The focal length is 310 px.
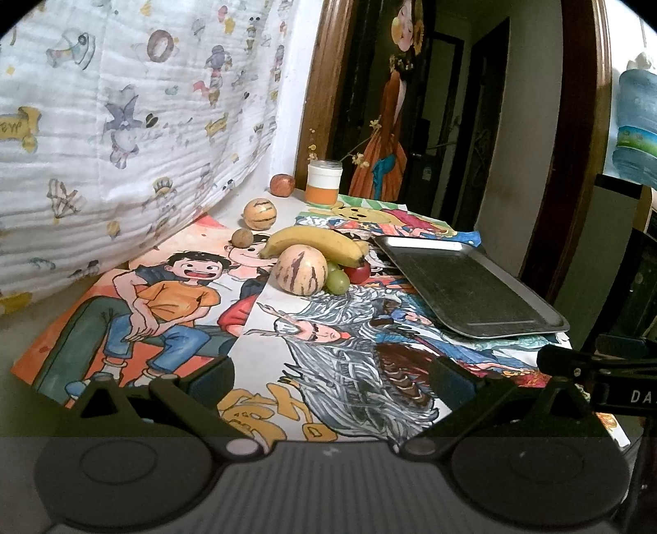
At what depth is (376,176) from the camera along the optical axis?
1.30 metres

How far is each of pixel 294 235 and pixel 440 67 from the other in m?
2.78

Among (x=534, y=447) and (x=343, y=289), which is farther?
(x=343, y=289)

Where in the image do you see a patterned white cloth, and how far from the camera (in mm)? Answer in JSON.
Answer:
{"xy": [123, 123], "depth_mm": 192}

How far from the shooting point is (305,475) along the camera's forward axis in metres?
0.05

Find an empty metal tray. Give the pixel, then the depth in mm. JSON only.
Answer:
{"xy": [468, 284], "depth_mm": 420}

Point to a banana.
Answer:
(314, 245)

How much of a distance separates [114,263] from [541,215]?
1.30 meters

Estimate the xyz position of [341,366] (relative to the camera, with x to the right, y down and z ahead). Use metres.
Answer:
(0.007, 0.059, 0.214)

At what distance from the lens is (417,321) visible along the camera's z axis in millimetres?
291

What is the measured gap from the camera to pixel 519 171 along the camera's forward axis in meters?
1.28

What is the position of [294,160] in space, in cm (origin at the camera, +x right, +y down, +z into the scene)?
(-10.3, -34.3, 79.2)

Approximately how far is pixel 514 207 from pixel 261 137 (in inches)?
52.89

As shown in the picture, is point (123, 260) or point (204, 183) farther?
point (204, 183)

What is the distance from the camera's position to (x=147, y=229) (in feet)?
0.89

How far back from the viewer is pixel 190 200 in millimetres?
355

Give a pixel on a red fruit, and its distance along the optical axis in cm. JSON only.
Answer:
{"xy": [282, 185], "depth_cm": 73.5}

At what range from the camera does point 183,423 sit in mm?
65

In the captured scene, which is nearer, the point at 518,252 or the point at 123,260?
the point at 123,260

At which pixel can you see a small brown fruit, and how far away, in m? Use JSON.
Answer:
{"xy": [241, 237], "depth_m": 0.396}

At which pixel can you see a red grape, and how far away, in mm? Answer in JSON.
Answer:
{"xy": [358, 272], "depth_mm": 350}

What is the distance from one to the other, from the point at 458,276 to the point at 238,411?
38.6cm

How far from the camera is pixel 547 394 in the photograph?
0.232 ft
